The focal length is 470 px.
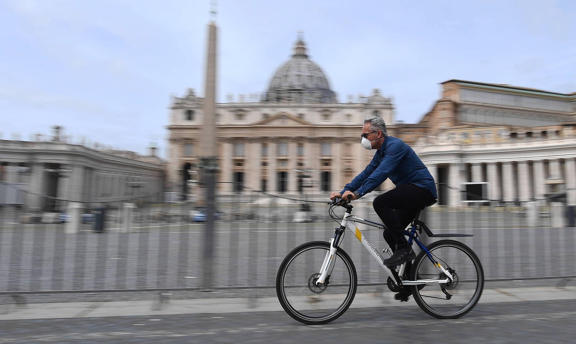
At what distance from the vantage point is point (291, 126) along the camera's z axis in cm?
7788

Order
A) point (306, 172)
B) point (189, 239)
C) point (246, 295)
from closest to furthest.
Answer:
point (246, 295) → point (189, 239) → point (306, 172)

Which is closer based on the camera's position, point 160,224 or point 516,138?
point 160,224

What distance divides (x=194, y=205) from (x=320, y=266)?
217 centimetres

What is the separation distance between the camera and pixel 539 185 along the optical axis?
50.8m

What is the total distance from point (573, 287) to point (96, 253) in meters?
6.60

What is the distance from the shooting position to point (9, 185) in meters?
5.70

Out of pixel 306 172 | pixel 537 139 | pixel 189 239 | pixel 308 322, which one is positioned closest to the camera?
pixel 308 322

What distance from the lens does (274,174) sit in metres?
79.9

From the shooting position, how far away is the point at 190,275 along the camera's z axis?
6.26 meters

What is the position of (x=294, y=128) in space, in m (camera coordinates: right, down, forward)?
(1.09, -7.22, 77.88)

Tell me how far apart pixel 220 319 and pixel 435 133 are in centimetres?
6127

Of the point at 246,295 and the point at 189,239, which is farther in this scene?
the point at 189,239

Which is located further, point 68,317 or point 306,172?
point 306,172

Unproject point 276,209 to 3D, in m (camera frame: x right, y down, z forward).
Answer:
(-0.17, 0.57, 7.17)

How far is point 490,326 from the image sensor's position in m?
3.69

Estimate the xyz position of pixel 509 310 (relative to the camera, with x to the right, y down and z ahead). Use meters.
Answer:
(1.97, 1.23, 4.18)

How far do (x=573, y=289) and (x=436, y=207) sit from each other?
165cm

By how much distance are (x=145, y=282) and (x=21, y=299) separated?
1422 mm

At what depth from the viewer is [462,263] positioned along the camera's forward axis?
406cm

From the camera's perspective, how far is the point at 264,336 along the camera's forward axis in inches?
134

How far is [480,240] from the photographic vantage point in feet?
22.3

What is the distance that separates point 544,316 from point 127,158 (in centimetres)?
4871
